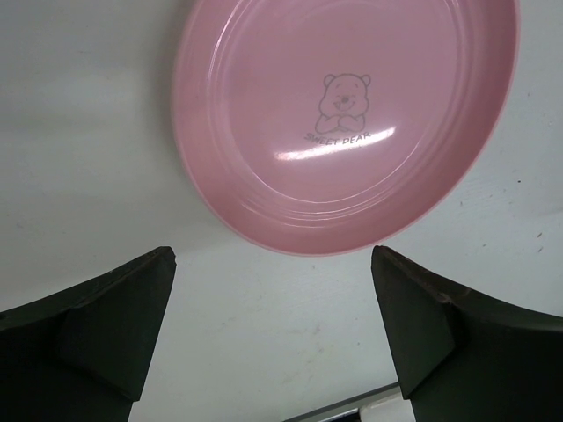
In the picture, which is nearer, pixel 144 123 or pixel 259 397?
pixel 144 123

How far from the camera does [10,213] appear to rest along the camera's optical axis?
190 millimetres

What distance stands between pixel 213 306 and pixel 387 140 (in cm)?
18.2

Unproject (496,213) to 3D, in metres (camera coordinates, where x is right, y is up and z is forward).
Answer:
(0.194, 0.003, 0.312)

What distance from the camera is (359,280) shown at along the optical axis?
0.309 metres

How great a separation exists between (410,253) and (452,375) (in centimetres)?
24.3

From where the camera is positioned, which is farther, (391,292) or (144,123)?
(144,123)

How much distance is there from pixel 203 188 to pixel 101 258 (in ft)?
0.298

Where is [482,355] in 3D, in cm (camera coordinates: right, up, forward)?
(3.8, -2.7, 6.5)

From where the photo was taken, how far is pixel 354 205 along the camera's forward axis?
24.8 cm

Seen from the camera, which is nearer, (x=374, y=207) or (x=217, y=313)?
(x=374, y=207)

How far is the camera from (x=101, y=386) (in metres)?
0.091

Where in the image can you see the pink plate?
[343, 123]

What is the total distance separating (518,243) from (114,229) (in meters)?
0.373

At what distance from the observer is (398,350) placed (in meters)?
0.115

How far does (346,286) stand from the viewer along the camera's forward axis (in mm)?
309

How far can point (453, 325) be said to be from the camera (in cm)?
7.7

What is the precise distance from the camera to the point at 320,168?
22.5cm
